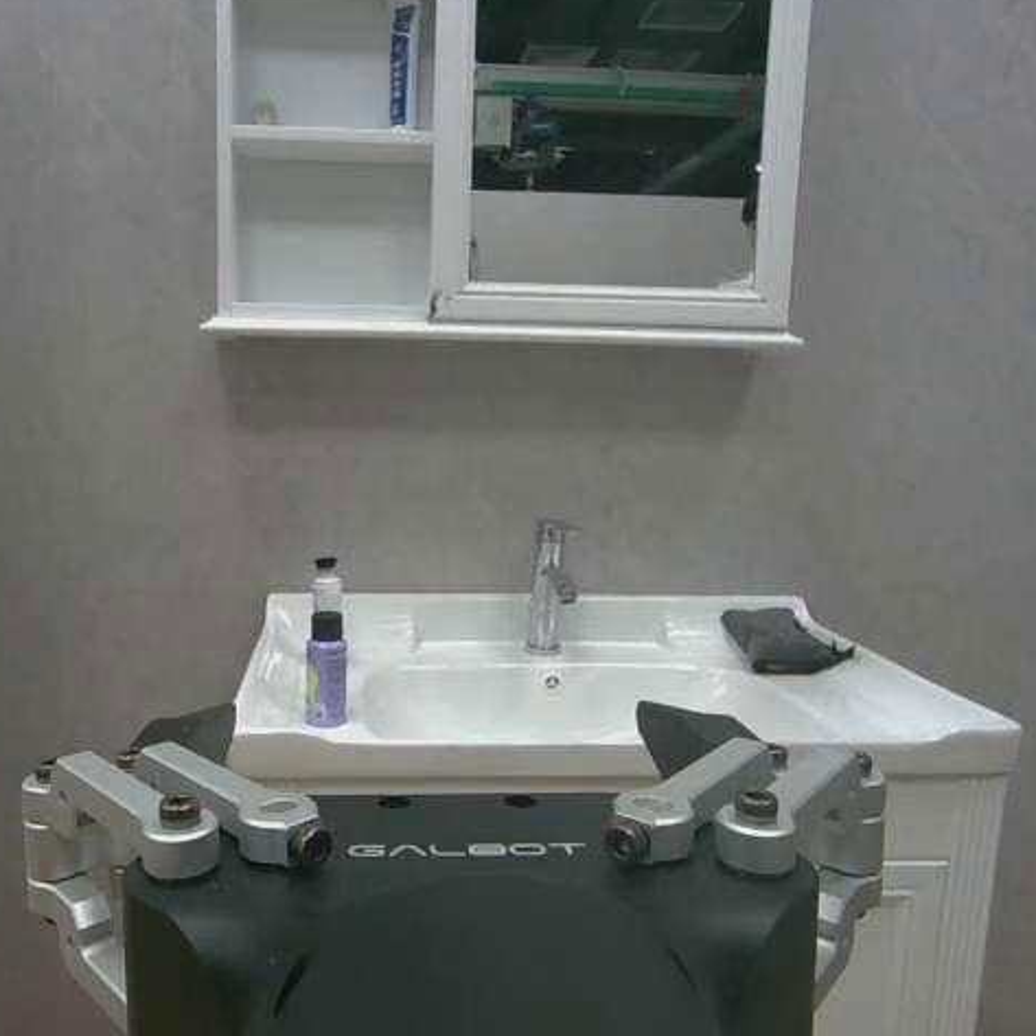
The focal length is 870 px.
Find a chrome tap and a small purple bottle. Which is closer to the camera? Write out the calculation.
Chrome tap: pixel (553, 588), depth ≈ 121.7 cm
Small purple bottle: pixel (329, 636), depth ≈ 91.6 cm
Comparison: 91.6 < 121.7
Closer to the camera: small purple bottle
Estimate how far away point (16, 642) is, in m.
1.29
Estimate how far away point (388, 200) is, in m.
1.21
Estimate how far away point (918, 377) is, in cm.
128.3
